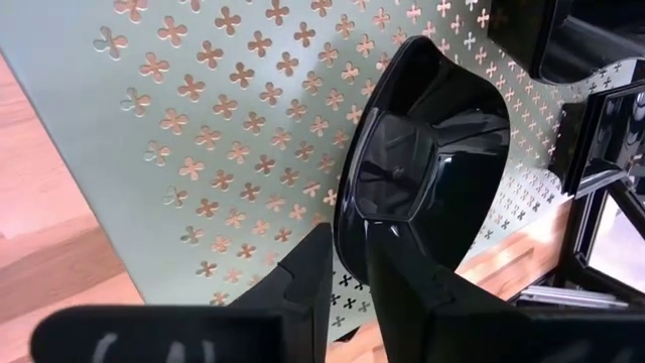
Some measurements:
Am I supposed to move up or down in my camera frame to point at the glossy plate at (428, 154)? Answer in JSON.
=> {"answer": "up"}
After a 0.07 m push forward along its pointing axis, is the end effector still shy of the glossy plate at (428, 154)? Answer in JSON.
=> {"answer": false}
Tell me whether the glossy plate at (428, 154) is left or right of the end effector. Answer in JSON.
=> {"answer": "right"}
